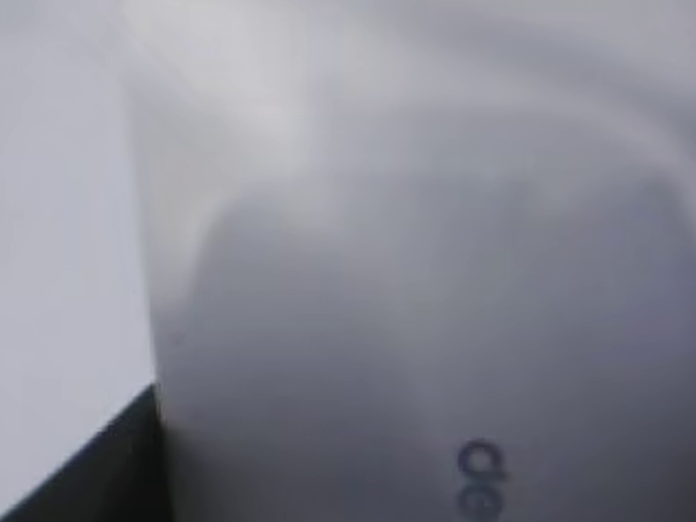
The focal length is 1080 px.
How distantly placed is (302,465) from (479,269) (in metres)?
0.027

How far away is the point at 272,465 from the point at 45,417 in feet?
0.759

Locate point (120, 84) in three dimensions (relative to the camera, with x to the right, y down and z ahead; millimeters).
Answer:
(-69, -54, 343)

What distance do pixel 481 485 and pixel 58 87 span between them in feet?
0.851

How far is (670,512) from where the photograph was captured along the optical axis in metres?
0.114

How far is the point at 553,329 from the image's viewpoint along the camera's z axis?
109mm

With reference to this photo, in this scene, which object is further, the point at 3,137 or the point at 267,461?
the point at 3,137

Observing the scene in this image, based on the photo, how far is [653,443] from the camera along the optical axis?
112 mm

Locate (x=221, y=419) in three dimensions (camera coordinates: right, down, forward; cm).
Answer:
(-1.3, 1.6, 11.5)

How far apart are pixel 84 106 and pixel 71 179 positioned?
0.075 ft

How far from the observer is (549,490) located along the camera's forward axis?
0.114m

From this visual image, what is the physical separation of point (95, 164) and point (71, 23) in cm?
4.4

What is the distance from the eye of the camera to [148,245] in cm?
33.9

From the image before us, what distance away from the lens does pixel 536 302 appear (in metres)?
0.108

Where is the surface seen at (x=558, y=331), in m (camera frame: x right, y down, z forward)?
(0.021, 0.007, 0.109)

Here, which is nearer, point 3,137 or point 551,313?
point 551,313

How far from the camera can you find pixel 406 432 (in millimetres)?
112

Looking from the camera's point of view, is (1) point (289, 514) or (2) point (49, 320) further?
(2) point (49, 320)

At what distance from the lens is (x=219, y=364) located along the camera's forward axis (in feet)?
0.375

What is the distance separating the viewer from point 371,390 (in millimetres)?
112

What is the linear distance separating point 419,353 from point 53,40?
0.262 meters
